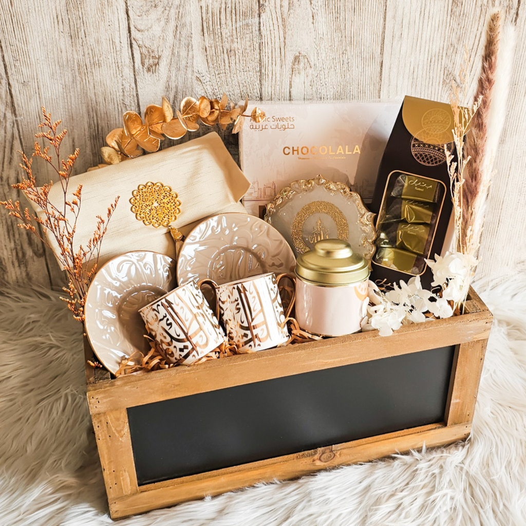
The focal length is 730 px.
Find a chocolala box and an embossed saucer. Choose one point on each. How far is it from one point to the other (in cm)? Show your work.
Chocolala box: at (313, 146), depth: about 88.9 cm
Embossed saucer: at (124, 304), depth: about 80.0 cm
Difference in the image plane: about 28.5 cm
Depth difference = 88.9 - 80.0 = 8.9 cm
Distance = sqrt(difference in the image plane^2 + depth difference^2) = sqrt(28.5^2 + 8.9^2) = 29.9 cm
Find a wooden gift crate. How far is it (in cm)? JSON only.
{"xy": [285, 410], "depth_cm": 78.8}
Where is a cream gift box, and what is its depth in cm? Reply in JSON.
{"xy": [168, 168], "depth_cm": 83.4}
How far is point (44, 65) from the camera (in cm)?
84.7
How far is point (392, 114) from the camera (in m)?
0.888
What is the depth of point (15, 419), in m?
0.846
